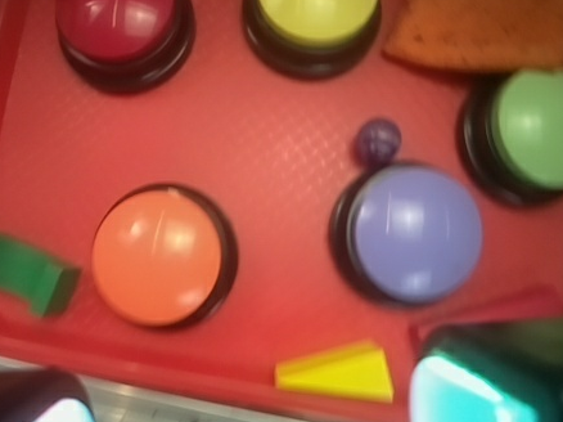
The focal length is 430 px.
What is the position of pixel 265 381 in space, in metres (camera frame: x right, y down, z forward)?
(-0.009, 0.100, 0.244)

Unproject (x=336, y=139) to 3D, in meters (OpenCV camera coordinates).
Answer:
(0.033, -0.044, 0.264)

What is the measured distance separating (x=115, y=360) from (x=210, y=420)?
2.62 inches

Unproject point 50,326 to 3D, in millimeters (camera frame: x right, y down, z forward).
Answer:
(-143, 71, 249)

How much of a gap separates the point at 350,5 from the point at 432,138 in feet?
0.30

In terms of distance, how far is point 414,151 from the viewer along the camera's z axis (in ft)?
0.87

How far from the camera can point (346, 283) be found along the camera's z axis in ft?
0.83

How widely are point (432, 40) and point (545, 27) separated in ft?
0.22

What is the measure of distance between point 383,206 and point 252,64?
0.12 metres

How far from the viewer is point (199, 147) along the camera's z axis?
260mm

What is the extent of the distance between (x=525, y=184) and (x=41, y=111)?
0.972 feet

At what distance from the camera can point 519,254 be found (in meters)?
0.26

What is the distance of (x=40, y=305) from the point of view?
235mm

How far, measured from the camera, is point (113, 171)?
25.7 cm

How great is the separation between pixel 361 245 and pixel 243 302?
78 millimetres

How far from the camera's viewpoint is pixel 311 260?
255 mm

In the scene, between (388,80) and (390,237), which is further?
(388,80)

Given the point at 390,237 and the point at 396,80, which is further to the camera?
the point at 396,80

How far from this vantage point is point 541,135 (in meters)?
0.24

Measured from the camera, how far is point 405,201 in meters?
0.23
